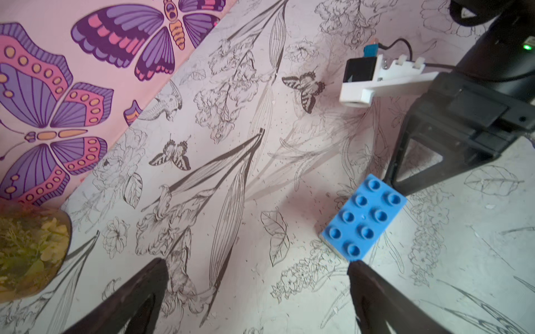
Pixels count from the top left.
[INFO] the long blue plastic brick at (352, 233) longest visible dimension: 7cm
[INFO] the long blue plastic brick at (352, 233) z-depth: 15cm
